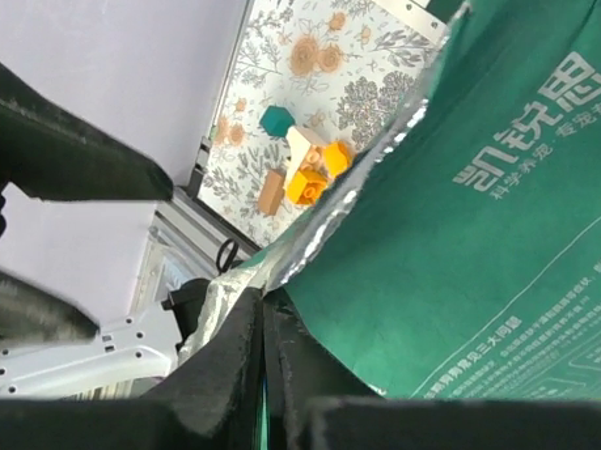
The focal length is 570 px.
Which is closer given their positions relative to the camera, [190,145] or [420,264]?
[420,264]

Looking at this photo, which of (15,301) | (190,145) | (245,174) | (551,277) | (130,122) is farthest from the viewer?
(190,145)

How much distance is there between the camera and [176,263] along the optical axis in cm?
81.7

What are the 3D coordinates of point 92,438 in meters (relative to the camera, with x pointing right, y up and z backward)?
(-0.012, -0.012, -0.032)

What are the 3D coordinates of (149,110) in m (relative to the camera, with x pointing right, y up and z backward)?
(-0.212, 0.160, -0.783)

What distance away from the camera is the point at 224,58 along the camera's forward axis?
0.82 metres

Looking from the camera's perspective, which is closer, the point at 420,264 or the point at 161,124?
the point at 420,264

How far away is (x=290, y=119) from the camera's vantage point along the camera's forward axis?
2.110 feet

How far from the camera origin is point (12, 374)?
46.4cm

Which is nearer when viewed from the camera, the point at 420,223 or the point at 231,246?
the point at 420,223

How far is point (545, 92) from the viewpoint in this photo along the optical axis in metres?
0.13

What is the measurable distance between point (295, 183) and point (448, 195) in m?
0.47

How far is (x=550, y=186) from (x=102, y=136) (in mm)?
114

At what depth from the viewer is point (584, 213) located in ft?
0.47

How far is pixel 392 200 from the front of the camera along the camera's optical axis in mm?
135

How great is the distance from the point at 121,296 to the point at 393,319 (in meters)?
0.82

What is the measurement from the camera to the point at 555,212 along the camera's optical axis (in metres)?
0.14

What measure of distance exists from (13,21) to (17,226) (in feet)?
0.87

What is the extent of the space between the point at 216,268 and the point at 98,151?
60.6 centimetres

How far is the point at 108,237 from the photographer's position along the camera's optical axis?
834mm

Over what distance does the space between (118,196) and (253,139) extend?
1.791 ft

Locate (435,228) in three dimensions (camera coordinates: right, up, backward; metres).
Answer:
(0.032, -0.001, -0.139)

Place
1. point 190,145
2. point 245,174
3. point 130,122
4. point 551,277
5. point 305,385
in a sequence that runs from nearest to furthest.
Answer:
point 305,385
point 551,277
point 245,174
point 130,122
point 190,145
